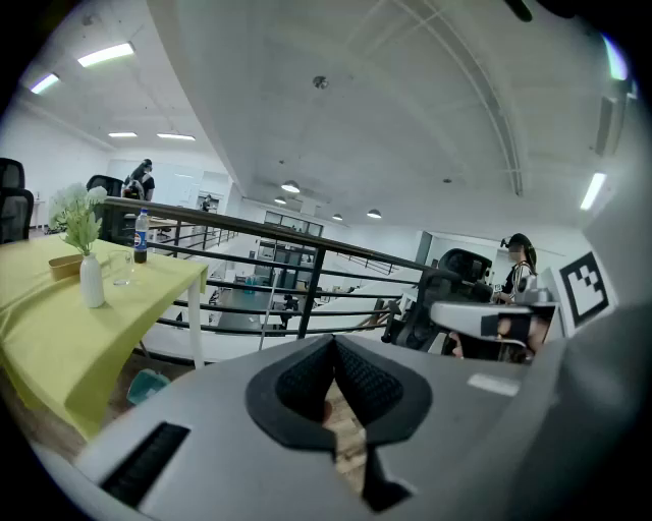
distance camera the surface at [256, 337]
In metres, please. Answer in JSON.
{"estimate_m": 1.09}
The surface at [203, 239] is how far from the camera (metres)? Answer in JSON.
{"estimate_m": 2.81}
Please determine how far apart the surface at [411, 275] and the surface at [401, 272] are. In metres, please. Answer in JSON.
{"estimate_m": 0.40}
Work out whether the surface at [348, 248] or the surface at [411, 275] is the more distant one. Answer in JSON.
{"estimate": "surface at [411, 275]"}
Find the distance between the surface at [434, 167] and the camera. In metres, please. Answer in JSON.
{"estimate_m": 2.57}
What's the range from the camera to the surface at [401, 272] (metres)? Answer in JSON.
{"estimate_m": 4.02}
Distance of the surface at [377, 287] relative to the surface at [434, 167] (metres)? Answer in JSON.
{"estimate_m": 3.02}
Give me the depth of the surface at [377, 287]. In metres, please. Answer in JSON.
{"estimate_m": 3.67}
